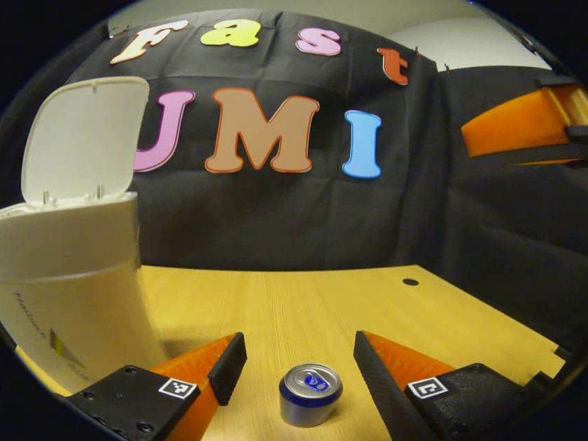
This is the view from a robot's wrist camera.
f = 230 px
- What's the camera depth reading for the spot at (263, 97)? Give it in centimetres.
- 57.9 centimetres
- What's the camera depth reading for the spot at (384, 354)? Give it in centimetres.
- 9.7 centimetres
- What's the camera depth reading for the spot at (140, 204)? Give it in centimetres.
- 54.2 centimetres
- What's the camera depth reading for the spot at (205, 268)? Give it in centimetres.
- 64.9 centimetres
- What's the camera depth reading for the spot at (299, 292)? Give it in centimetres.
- 51.3 centimetres
